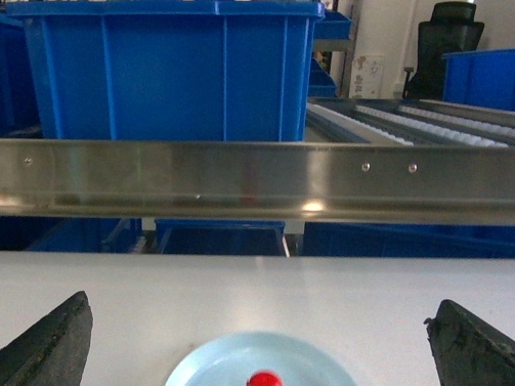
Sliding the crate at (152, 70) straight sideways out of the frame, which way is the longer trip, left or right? Right.
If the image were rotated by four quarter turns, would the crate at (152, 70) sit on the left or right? Left.
